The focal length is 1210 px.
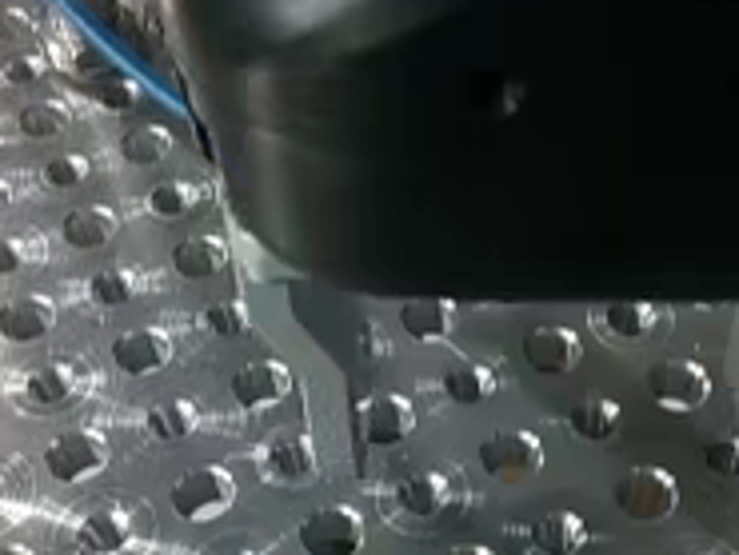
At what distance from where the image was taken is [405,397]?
0.182 m

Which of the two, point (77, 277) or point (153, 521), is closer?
point (153, 521)

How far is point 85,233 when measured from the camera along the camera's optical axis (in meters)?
0.209

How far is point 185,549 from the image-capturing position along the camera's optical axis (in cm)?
16.9

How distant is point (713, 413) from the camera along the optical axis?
0.176 m

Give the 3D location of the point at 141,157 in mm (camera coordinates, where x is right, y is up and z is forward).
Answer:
(-39, 20, 218)

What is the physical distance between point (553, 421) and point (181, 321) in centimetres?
6.1

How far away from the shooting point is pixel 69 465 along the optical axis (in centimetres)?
18.0

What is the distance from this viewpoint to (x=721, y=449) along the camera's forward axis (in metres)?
0.172

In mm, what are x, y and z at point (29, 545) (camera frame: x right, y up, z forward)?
(-47, -38, 172)

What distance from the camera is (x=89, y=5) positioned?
0.733ft

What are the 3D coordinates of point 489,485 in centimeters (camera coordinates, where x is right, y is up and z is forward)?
(1.7, -3.0, 17.1)

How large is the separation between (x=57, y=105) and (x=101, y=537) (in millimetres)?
89

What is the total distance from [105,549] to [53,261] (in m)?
0.055

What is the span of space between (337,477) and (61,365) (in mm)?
51

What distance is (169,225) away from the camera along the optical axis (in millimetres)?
208

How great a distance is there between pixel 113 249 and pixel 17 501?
1.86 inches

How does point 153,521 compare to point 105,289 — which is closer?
point 153,521

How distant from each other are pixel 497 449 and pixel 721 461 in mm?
32

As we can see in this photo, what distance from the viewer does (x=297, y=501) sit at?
172mm
